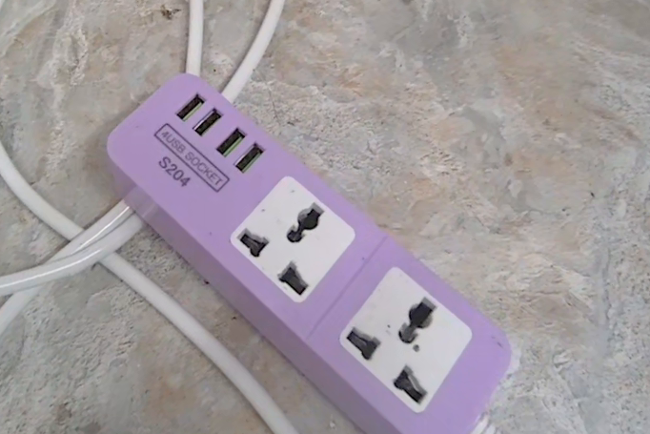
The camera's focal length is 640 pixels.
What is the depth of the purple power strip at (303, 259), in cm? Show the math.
Actual size ≈ 15.8 cm
Edge pixels: (142, 105), (474, 422)
Size in the image = √((474 - 142)² + (422 - 105)²) = 459 px
Depth = focal length × actual size / size in the image = 640 × 15.8 / 459 = 22.0 cm
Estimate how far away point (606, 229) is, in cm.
26.3
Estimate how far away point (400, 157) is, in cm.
28.6
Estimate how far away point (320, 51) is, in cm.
31.6
